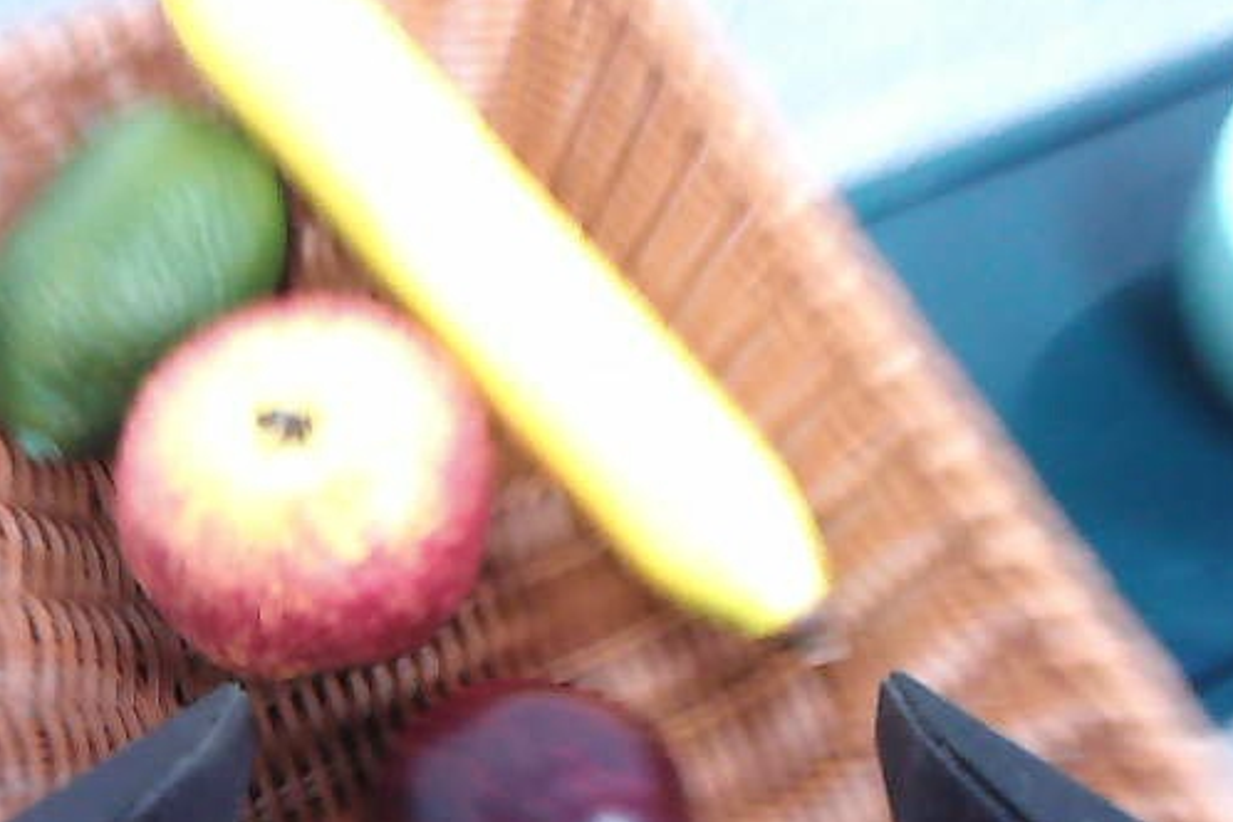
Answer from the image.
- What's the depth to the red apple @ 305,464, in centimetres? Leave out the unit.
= 19.4
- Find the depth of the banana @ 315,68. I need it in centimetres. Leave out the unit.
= 22.7
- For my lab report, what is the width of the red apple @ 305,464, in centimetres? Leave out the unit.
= 6.6
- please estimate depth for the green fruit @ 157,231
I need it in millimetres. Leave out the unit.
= 231
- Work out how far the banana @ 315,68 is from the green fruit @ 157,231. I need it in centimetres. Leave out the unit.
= 4.7
